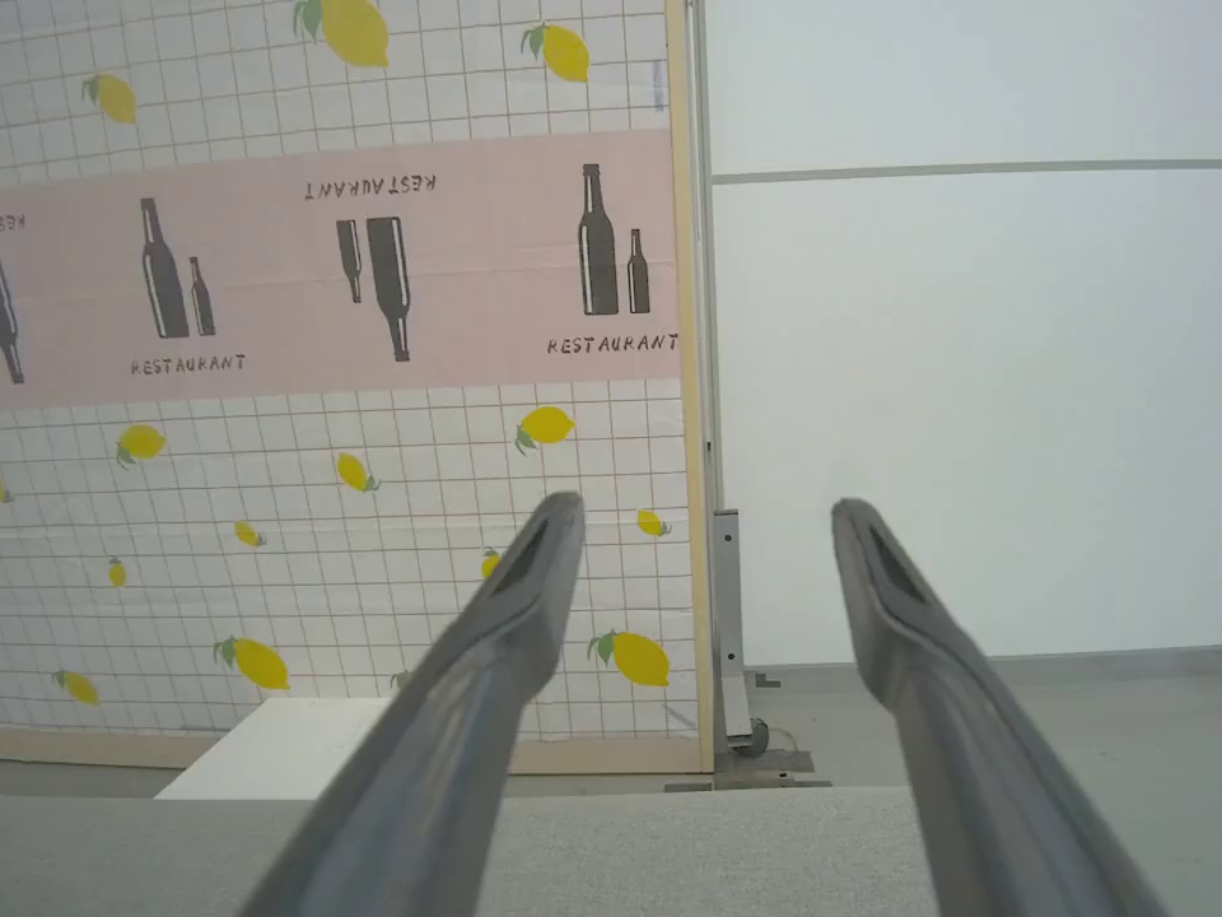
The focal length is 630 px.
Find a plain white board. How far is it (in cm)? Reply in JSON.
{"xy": [1086, 361], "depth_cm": 85.6}
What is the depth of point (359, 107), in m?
0.70
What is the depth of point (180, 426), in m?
0.79
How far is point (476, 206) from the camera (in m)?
0.71
